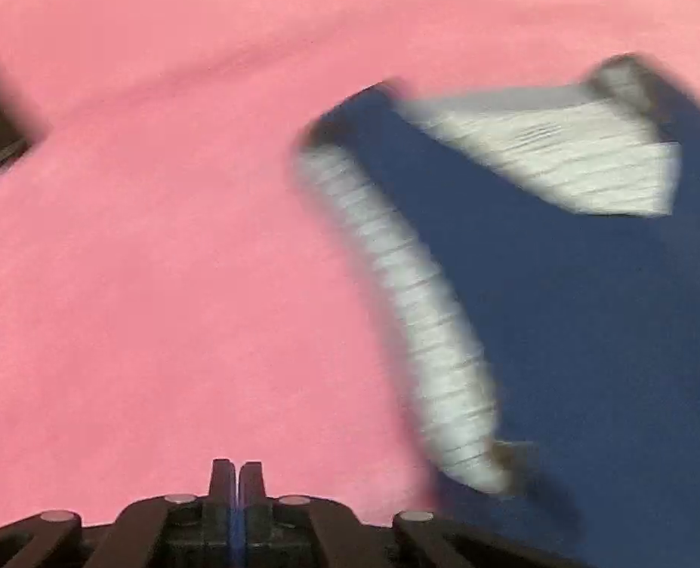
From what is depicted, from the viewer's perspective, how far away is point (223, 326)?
0.796 ft

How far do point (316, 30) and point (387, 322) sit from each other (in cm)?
25.6

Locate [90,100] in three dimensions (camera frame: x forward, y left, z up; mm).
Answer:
(330, 164, 125)

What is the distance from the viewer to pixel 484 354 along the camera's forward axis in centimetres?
24.7

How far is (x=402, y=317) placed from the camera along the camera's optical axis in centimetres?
25.4

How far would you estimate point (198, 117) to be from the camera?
0.326 m

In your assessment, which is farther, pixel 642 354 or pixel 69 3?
pixel 69 3

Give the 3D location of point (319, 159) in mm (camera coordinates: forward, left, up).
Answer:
(310, 16, 69)

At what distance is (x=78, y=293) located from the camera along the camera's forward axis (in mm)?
245

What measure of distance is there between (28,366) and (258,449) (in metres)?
0.111

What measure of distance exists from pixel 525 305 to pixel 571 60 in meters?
0.270

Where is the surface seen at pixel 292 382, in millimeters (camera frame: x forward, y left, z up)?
(231, 23, -41)

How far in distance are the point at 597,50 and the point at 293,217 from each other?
35.0cm

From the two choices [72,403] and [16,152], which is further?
[16,152]

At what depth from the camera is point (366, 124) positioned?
1.076 ft

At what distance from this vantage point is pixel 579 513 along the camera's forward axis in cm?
20.6

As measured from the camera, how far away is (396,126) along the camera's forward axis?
0.330 metres

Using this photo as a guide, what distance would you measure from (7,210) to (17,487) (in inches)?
6.34

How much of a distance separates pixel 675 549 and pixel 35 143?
40.9 centimetres

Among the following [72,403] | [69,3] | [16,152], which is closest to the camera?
[72,403]

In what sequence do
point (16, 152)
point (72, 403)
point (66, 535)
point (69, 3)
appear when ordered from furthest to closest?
point (69, 3) > point (16, 152) > point (72, 403) > point (66, 535)

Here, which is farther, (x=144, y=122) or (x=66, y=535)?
(x=144, y=122)

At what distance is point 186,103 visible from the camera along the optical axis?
33.3cm
